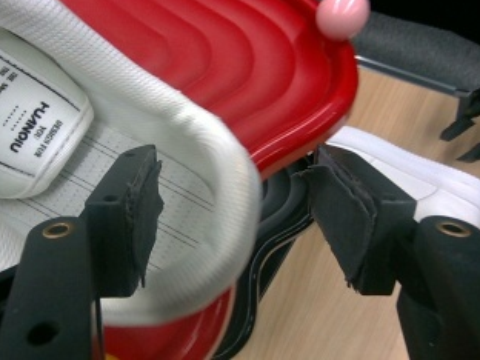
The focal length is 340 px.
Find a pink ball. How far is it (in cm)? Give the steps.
Position in the image: (340, 19)
Edge pixels: (316, 15), (368, 15)
Size in the image = 368 - 316 = 52 px
True size ~ 3.2 cm
Depth = focal length * true size / size in the image = 340 * 3.2 / 52 = 20.9 cm
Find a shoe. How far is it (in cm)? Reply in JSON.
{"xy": [451, 194], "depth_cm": 39.2}
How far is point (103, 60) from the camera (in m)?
0.149
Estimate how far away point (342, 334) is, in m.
0.430
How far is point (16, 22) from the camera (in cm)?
14.0
